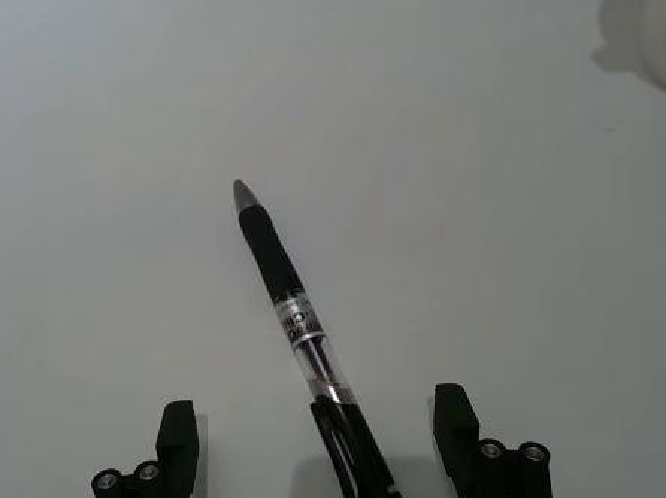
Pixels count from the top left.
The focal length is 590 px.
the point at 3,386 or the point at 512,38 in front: the point at 3,386
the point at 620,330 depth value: 0.195 m
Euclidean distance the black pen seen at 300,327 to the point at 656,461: 0.109 m
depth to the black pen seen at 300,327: 0.192 m
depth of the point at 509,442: 0.178 m
